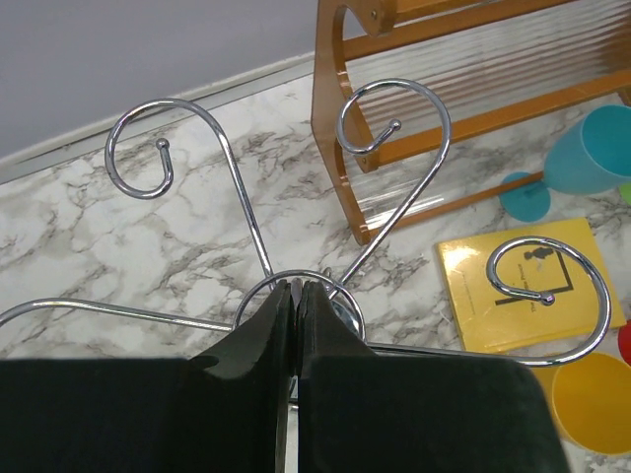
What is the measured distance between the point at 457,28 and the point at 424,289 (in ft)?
1.006

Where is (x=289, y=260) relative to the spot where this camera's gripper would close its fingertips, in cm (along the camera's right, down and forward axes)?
(-3.1, 0.6, 35.3)

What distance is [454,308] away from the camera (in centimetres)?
48.4

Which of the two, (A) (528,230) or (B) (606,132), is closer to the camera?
(B) (606,132)

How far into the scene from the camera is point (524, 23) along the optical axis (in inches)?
24.53

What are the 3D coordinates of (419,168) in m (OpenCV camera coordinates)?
(0.142, -0.104, 0.546)

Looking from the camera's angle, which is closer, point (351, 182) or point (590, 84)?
point (590, 84)

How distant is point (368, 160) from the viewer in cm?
36.5

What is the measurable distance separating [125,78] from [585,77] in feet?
2.231

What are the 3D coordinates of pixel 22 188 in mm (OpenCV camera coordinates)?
(-397, -71, 511)

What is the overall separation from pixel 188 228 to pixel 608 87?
20.05 inches

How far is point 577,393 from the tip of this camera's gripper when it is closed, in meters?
0.333

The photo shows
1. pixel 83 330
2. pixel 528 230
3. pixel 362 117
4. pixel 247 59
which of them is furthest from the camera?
pixel 247 59

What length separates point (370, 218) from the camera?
523mm

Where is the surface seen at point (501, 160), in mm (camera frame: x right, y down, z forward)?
(264, -118, 556)

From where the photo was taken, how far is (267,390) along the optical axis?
6.3 centimetres

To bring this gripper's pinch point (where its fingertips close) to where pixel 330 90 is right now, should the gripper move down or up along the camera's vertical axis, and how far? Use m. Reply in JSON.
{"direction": "up", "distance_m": 0.175}

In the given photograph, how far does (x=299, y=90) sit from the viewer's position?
57.1cm

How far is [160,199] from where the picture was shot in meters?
0.515

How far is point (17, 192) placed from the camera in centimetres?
50.9

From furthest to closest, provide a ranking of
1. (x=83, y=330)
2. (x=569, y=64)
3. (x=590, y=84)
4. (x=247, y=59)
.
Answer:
(x=569, y=64)
(x=247, y=59)
(x=83, y=330)
(x=590, y=84)

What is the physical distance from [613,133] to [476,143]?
6.82 inches

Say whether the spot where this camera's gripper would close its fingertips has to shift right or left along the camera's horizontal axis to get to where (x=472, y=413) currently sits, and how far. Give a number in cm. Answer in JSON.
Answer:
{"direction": "right", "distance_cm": 1.9}

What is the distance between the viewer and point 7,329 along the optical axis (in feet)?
1.518

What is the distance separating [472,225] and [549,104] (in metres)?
0.179

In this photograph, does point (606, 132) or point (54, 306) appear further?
point (54, 306)

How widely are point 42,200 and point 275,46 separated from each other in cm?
38.4
